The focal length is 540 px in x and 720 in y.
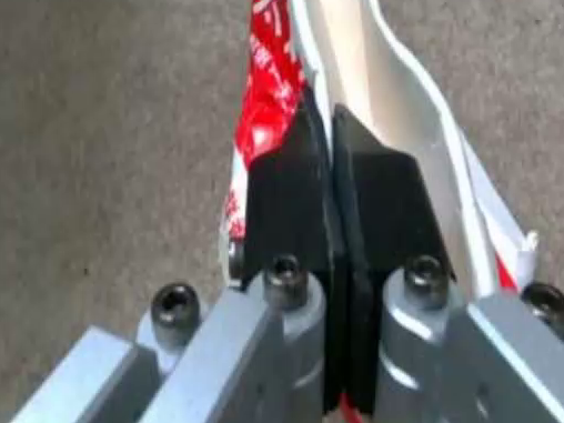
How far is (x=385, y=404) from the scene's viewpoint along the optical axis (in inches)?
3.77

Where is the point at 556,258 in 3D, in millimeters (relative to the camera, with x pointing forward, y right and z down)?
(180, 91, 11)

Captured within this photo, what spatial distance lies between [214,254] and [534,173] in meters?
0.117

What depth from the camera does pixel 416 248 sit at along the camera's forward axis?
0.097 metres

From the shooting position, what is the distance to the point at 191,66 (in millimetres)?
237

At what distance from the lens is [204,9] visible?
0.835ft

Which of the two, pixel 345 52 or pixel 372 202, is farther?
pixel 345 52

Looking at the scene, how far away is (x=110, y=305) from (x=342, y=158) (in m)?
0.106

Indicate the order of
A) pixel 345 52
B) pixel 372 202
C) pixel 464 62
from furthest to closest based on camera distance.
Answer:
pixel 464 62, pixel 345 52, pixel 372 202

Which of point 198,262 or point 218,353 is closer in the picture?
point 218,353

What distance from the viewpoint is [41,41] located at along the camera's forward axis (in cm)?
25.6

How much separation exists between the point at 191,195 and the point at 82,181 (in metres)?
0.046

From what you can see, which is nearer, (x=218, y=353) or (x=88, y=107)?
(x=218, y=353)

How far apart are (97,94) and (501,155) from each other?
0.168m

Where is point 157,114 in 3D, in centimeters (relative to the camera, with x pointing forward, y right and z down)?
(22.6, -5.3, -3.1)

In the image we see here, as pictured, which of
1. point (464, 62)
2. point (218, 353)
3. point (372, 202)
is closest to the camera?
point (218, 353)

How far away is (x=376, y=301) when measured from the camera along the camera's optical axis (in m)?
0.094

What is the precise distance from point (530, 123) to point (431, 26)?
55 millimetres

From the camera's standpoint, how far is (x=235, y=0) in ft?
0.839

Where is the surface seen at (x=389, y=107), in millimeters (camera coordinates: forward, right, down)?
(165, 33, -24)

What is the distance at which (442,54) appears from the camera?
227 mm

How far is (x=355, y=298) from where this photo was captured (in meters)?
0.095
